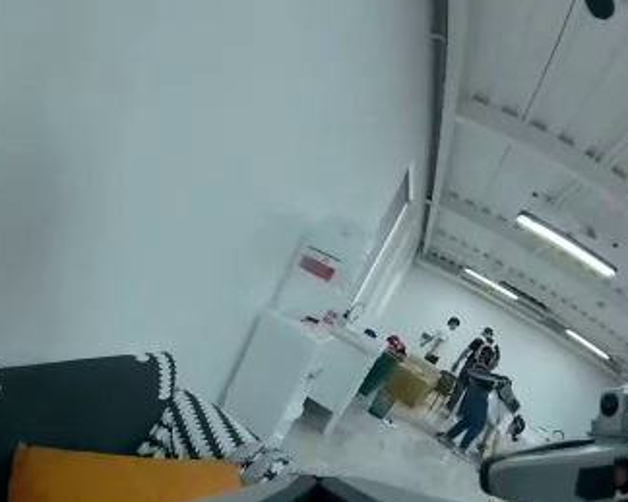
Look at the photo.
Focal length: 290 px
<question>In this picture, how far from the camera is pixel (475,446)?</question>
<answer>10 feet.</answer>
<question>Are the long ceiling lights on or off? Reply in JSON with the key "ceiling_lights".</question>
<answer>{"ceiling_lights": "on"}</answer>
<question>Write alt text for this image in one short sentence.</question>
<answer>A tilted view of a large white-walled room with cushions in the foreground and people standing at the far end.</answer>
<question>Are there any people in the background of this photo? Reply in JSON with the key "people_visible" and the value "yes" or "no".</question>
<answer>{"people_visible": "yes"}</answer>
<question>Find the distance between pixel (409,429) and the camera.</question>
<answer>10 feet.</answer>
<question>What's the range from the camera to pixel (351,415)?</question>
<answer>9 feet.</answer>
